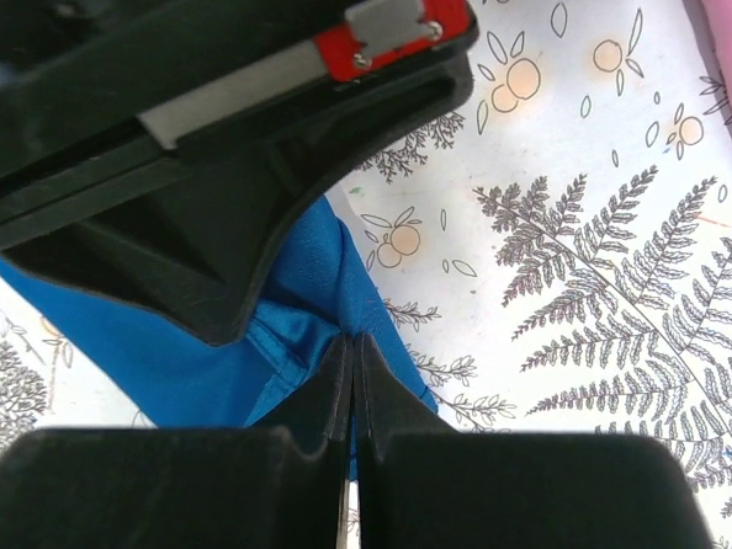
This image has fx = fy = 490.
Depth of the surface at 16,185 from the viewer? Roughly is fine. 8 cm.
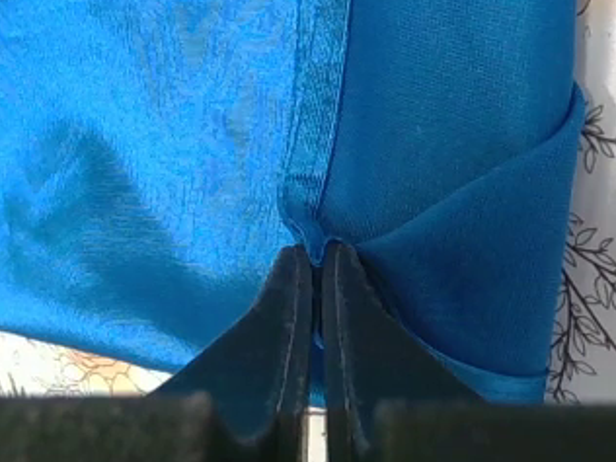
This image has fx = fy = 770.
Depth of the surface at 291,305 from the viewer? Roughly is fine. 11 cm.
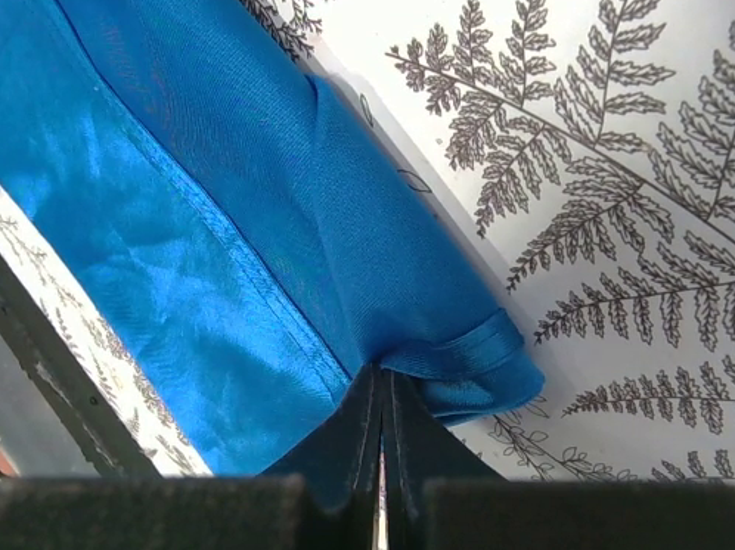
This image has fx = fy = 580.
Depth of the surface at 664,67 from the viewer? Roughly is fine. 9 cm.
